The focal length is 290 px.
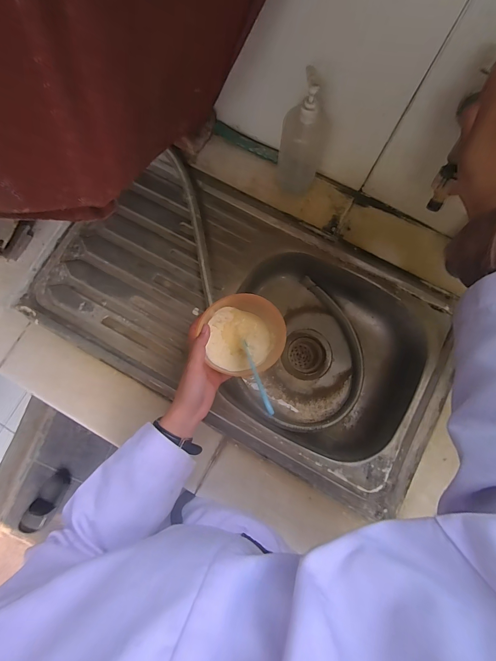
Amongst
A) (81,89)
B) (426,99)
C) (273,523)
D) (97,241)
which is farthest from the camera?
(97,241)

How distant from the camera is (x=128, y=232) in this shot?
551 mm

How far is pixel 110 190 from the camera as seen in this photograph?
10.49 inches

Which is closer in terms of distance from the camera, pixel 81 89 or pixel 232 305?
pixel 81 89

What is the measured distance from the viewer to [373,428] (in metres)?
0.552

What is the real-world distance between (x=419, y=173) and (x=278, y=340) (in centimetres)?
34.3

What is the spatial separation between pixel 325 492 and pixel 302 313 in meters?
0.346

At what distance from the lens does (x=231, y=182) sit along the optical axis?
0.572 meters

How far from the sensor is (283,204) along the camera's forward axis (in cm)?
55.6

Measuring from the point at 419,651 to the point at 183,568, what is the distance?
0.158 m

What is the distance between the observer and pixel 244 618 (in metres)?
0.199

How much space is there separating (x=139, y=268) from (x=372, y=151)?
439mm

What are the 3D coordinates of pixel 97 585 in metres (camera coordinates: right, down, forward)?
(-0.111, 0.188, 0.214)

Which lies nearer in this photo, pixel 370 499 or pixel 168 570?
pixel 168 570

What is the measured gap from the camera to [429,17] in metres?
0.325

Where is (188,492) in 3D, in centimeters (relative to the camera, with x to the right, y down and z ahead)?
(-9.9, 26.9, 48.4)

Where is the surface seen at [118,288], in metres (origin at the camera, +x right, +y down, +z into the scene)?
(-0.236, -0.077, 0.532)

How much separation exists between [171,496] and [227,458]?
0.415 ft

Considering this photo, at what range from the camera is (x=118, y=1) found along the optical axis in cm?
17.6

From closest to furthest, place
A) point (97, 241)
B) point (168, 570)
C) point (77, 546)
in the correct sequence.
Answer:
point (168, 570), point (77, 546), point (97, 241)

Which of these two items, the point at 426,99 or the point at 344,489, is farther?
the point at 344,489

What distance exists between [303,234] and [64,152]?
0.409 metres

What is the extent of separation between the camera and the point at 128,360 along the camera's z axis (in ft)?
1.658
